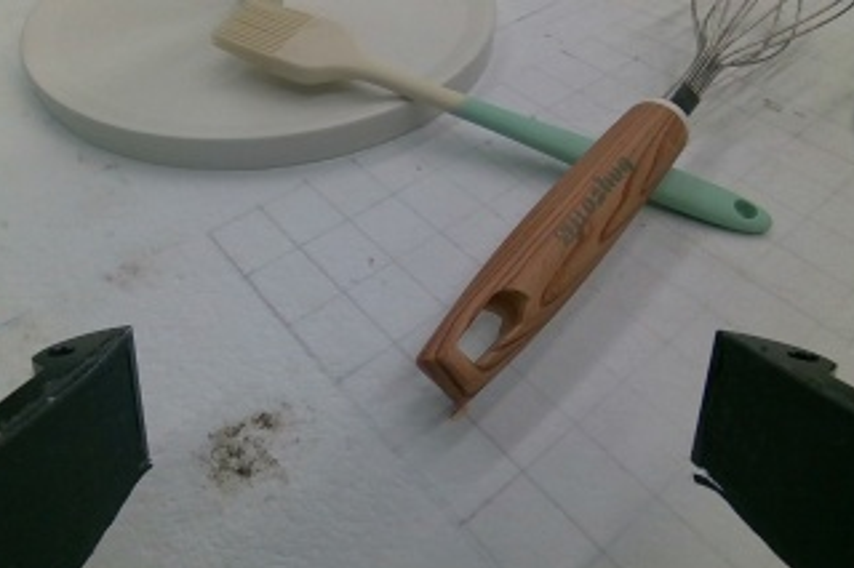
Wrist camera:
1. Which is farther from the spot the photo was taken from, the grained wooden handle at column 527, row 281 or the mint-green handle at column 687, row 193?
the mint-green handle
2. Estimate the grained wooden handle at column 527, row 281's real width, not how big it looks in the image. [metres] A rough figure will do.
0.02 m
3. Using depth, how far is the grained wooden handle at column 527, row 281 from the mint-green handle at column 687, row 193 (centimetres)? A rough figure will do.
8 cm
